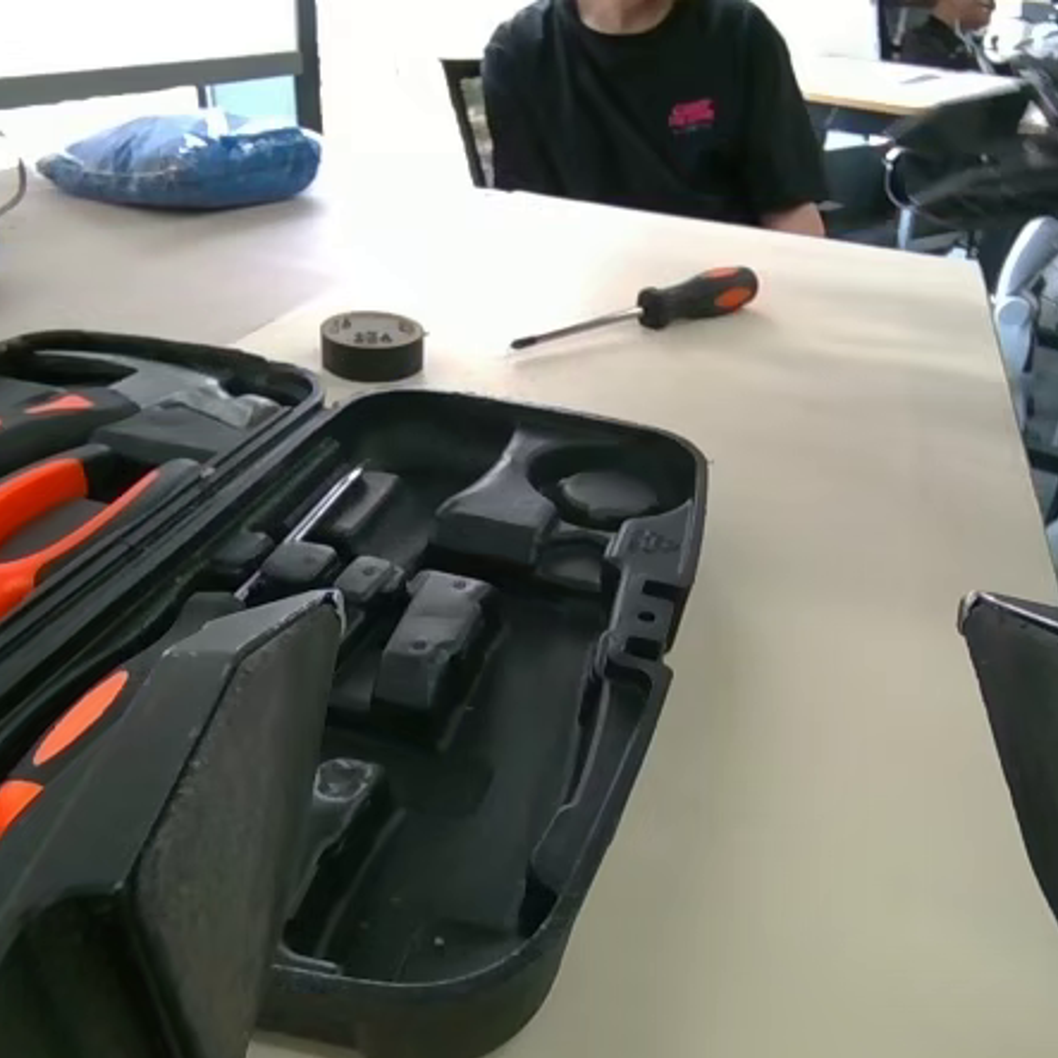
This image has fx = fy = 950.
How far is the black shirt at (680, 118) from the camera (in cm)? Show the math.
True span ~ 36.3 cm
Edge pixels: (488, 118), (808, 118)
Span in the image = 808 - 488 = 320 px
Depth = focal length * true span / span in the image = 950 * 36.3 / 320 = 107.8 cm
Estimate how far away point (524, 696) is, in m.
0.25
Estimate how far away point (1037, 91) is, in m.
0.45
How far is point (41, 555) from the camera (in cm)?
25.8
